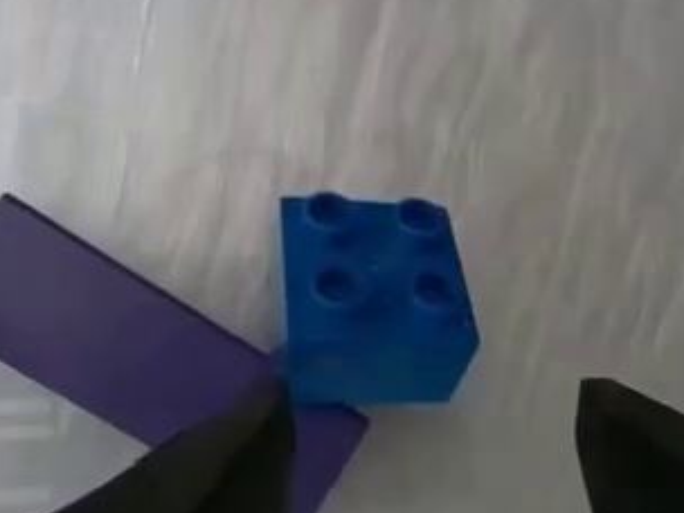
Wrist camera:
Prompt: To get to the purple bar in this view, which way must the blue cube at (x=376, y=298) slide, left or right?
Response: left

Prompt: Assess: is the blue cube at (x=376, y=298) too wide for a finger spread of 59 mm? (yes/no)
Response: no

